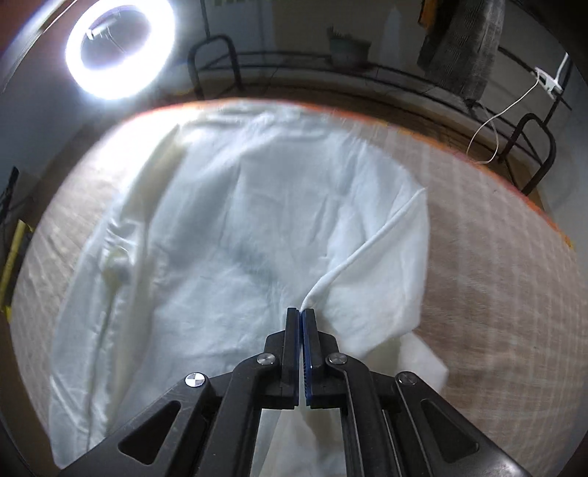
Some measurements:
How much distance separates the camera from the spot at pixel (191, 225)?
Maybe 18.4 cm.
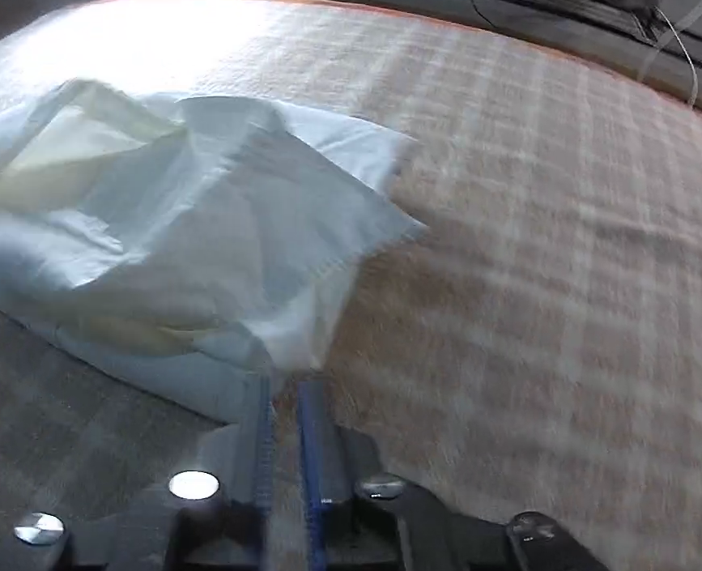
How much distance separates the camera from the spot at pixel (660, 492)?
Maybe 16.1 cm.
